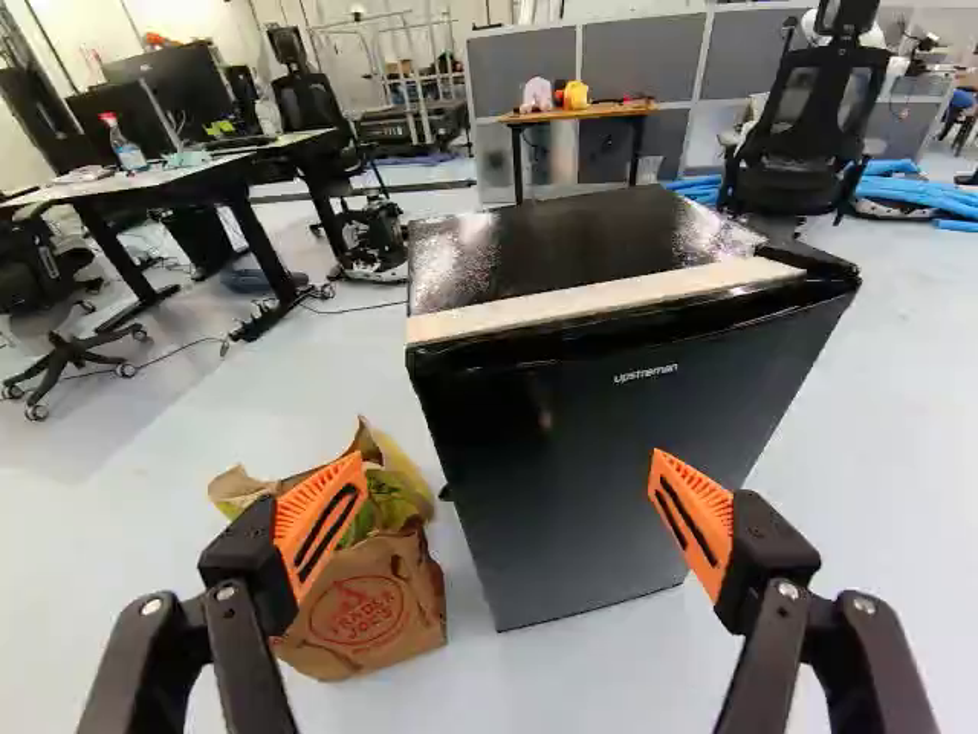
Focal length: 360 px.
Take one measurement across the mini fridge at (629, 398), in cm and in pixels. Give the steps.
Physical span ≈ 43.8 cm
Edge pixels: (429, 430), (807, 371)
Span in the image = sqrt((807 - 429)^2 + (430 - 371)^2) = 383 px
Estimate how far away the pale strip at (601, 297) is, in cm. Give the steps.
Physical span ≈ 40.9 cm
Edge pixels: (407, 332), (786, 264)
Span in the image = sqrt((786 - 407)^2 + (332 - 264)^2) = 385 px
Depth = focal length * physical span / span in the image = 360 * 40.9 / 385 = 38.2 cm
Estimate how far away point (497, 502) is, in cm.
47.8
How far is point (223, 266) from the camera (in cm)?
273.1
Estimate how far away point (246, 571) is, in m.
0.108
